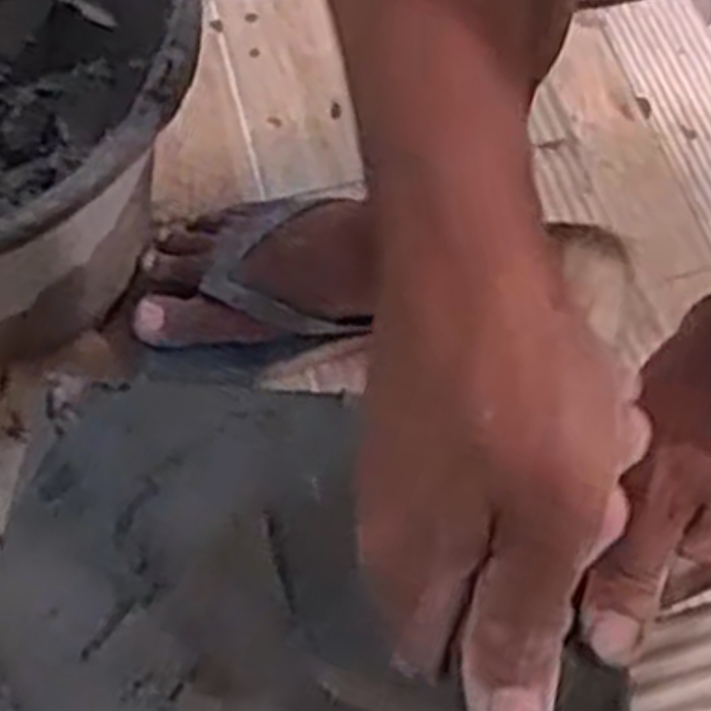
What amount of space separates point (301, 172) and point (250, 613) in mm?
471

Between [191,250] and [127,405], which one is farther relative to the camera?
[191,250]

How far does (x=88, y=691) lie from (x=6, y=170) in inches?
19.95

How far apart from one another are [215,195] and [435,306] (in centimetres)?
59.4

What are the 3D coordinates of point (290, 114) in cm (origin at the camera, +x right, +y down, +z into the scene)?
(-4.7, -17.4, 90.6)

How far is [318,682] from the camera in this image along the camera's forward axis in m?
0.44

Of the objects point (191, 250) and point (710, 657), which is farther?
point (191, 250)

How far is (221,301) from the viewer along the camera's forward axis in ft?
2.58

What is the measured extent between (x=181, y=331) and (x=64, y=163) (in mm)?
155

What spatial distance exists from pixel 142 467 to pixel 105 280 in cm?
31.5

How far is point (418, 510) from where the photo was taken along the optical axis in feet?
1.07

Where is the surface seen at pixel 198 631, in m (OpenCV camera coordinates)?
(-0.054, 0.095, 0.452)

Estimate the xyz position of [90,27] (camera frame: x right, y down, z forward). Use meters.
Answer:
(-0.177, -0.219, 0.832)

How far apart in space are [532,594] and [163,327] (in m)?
0.48

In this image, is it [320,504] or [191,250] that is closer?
[320,504]

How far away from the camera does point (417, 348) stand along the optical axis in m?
0.33

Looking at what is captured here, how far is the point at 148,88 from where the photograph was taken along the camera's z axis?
65.9 centimetres

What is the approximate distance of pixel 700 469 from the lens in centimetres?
44.3

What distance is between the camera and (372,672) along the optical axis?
44.1 cm

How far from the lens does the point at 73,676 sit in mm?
447

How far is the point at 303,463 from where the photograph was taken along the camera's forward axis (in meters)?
0.48
